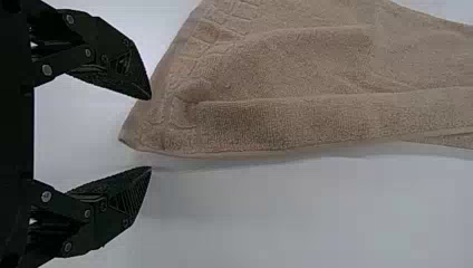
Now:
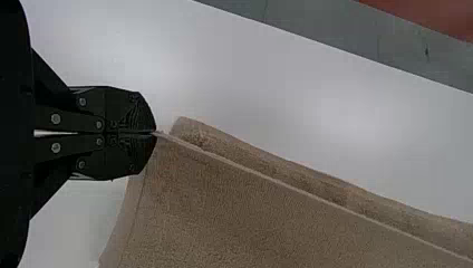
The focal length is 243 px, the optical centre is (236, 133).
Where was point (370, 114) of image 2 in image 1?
out of view
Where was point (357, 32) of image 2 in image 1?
out of view
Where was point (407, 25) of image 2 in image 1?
out of view
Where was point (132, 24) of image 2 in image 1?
out of view
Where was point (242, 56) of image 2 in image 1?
out of view
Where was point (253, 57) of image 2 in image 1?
out of view
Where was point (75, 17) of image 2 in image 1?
out of view
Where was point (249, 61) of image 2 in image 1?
out of view
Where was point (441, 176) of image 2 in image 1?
out of view
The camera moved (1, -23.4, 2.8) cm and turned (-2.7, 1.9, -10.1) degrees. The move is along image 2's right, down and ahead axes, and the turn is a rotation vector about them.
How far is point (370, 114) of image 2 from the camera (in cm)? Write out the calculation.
Match in image 1: out of view, so can't triangulate
Estimated depth ≈ 34.8 cm
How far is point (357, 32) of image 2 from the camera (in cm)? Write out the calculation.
Match in image 1: out of view, so can't triangulate
Estimated depth ≈ 172.0 cm
